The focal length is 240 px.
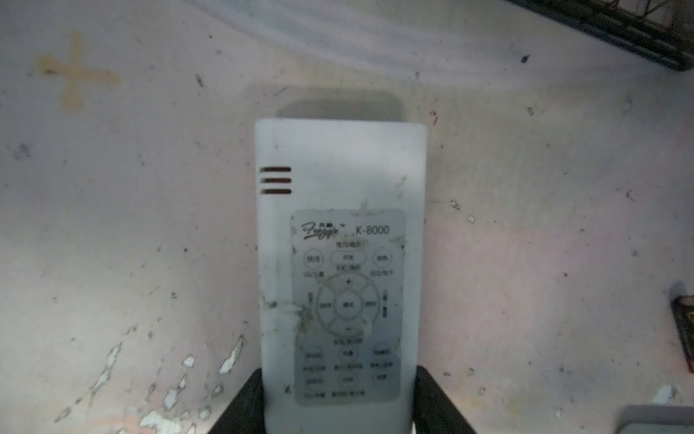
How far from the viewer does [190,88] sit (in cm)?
8.5

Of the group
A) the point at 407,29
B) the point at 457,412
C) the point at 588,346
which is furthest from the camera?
the point at 588,346

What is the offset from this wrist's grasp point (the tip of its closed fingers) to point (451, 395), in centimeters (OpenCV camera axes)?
(5.2, 1.5, 1.4)

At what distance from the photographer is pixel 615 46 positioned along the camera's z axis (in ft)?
0.34

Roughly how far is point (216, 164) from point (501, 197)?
0.12 metres

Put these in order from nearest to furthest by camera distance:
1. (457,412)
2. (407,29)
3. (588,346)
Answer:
(457,412) → (407,29) → (588,346)

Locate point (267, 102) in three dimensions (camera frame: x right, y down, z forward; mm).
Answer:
(-26, -46, 89)

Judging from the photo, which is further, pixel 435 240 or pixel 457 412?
pixel 435 240

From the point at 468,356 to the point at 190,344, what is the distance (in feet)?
0.38

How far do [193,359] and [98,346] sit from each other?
3.4 centimetres

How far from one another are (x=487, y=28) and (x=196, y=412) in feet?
0.60

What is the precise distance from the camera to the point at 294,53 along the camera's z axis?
8.8cm

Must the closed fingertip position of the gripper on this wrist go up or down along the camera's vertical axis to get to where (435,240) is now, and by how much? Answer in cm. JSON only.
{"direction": "up", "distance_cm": 4.9}

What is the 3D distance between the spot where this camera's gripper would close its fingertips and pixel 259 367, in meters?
0.03

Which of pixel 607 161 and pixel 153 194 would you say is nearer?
pixel 153 194

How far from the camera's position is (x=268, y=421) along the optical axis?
8.6cm

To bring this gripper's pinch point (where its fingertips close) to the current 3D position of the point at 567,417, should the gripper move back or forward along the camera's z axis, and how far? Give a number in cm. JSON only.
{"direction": "forward", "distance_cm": 2.4}

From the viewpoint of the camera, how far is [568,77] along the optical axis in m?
0.10

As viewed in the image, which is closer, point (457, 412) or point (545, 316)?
point (457, 412)

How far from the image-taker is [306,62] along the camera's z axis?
8.9 cm

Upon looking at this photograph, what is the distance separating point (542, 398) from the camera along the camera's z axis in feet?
0.38

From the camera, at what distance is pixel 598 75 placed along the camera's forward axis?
0.10m

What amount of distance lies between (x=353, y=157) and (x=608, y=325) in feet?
0.47

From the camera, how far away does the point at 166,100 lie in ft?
0.28

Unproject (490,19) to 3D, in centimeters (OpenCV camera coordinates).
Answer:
(6.0, -8.0, 9.6)

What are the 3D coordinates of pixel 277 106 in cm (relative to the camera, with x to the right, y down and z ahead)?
(-2.2, -4.5, 8.9)

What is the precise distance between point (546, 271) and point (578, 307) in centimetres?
2.5
